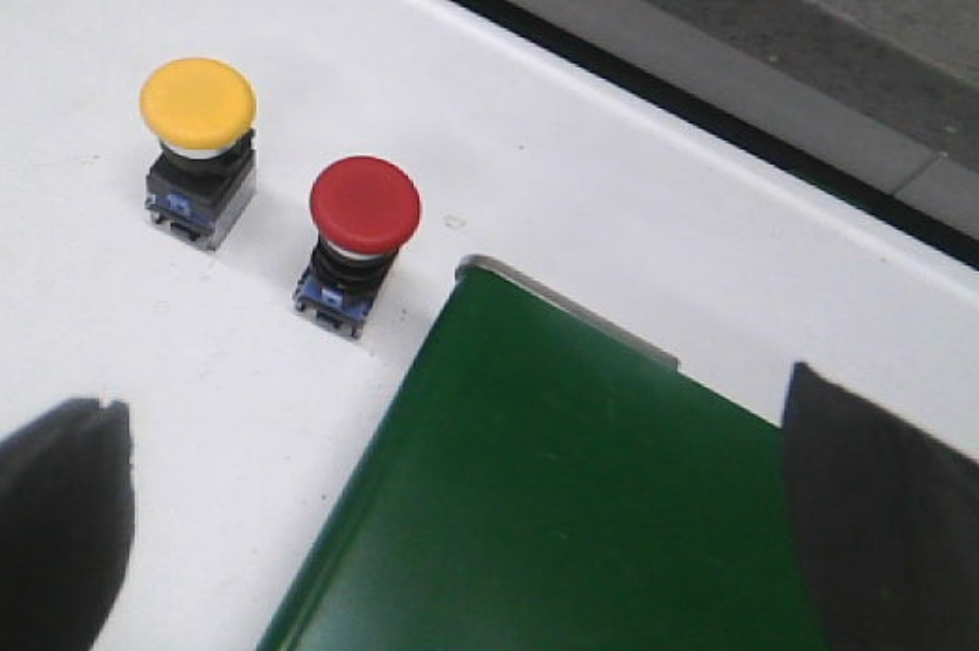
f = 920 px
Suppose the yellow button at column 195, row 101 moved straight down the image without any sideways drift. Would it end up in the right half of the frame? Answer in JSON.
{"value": "no"}
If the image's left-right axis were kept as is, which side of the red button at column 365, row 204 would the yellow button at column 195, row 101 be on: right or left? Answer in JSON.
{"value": "left"}
